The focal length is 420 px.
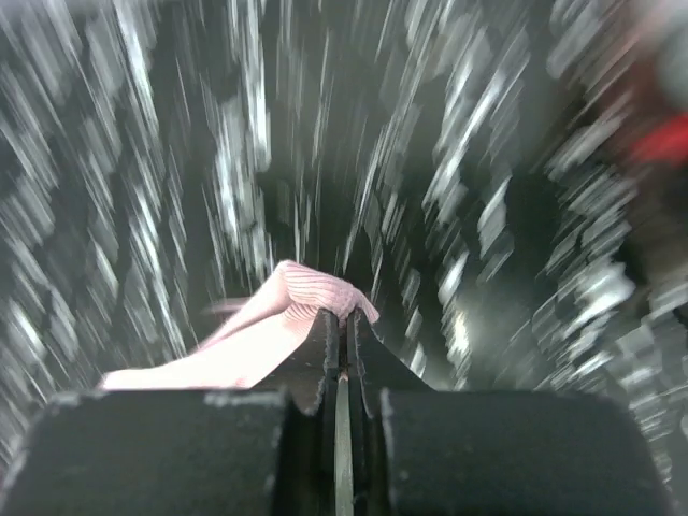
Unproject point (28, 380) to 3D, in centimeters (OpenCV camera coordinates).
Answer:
(-38.3, 14.1, 49.8)

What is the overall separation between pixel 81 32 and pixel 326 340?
59.8cm

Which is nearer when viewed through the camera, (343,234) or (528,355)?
(528,355)

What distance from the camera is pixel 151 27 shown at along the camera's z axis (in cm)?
48.9

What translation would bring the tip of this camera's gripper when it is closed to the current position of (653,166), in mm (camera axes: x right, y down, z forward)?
(205, -84, 128)

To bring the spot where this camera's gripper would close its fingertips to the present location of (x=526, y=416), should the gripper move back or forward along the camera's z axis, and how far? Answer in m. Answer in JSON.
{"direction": "back", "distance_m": 0.116}

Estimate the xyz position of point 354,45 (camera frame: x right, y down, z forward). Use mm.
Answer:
(6, -224, 433)

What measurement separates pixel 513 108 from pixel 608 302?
19.7cm

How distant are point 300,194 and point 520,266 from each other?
8.91 inches

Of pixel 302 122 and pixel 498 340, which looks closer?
pixel 498 340

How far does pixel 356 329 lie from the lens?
0.118m

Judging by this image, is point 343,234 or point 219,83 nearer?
point 343,234

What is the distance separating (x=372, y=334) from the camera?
0.114 m

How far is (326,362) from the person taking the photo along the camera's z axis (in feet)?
0.308

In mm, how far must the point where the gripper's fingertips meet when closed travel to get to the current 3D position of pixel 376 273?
266

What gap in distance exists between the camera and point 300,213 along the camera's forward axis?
435mm

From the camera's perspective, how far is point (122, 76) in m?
0.494

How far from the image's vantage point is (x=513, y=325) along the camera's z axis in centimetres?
38.3

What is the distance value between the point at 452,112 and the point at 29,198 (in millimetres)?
510

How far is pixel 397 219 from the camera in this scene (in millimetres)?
412

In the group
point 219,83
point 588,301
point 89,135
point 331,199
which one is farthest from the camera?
point 89,135

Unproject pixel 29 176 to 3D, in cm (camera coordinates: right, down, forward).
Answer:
(-39.5, -10.6, 51.6)

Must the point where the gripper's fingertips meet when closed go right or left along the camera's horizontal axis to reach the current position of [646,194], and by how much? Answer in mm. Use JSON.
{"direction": "right", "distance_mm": 206}

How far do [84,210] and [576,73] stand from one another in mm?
547

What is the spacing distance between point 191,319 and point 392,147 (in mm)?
279

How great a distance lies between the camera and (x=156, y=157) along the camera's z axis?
47.7 cm

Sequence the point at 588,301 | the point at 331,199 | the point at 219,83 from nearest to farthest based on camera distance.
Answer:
the point at 588,301 → the point at 331,199 → the point at 219,83
